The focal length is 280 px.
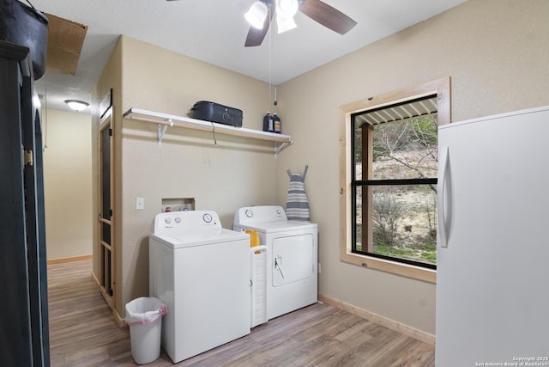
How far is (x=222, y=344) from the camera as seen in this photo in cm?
224

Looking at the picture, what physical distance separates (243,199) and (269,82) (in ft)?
5.21

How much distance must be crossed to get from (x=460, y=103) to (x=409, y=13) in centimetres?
82

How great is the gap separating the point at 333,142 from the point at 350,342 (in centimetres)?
190

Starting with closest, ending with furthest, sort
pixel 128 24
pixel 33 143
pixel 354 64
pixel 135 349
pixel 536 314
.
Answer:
pixel 33 143, pixel 536 314, pixel 135 349, pixel 128 24, pixel 354 64

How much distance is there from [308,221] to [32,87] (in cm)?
265

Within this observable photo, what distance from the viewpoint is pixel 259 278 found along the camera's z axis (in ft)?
8.32

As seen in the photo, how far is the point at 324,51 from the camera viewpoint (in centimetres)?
284

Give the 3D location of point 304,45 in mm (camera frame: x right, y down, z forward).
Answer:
(297, -1349, 2697)

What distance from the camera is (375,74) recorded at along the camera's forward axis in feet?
8.68

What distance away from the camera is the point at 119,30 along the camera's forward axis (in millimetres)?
2434

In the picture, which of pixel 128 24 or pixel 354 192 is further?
pixel 354 192

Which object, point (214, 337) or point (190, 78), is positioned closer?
point (214, 337)

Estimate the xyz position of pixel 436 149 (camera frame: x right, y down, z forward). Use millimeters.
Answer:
(1548, -320, 2645)

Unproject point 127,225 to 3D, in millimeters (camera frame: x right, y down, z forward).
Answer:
(-1346, 385, 2527)

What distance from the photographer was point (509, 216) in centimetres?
140

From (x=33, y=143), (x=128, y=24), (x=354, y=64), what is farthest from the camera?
(x=354, y=64)

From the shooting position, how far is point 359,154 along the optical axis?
3037 millimetres

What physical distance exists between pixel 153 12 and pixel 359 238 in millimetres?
2826

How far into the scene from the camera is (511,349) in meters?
1.38

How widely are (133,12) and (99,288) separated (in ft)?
10.5

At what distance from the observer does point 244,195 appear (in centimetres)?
337

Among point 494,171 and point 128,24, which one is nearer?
point 494,171
